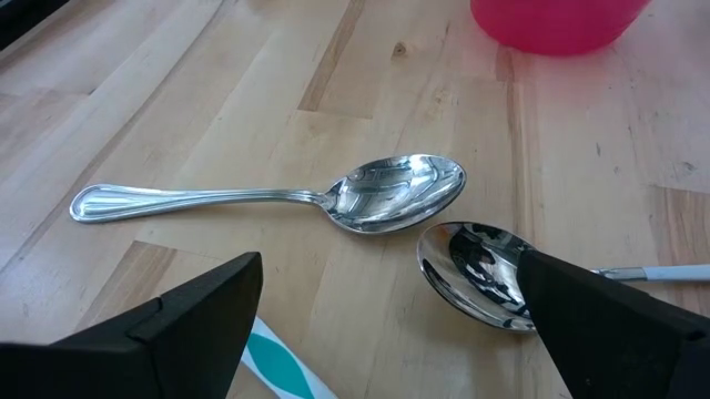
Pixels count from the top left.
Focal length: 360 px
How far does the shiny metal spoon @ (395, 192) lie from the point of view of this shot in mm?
Roughly 151mm from the viewpoint.
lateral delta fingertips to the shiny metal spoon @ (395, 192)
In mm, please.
5mm right or so.
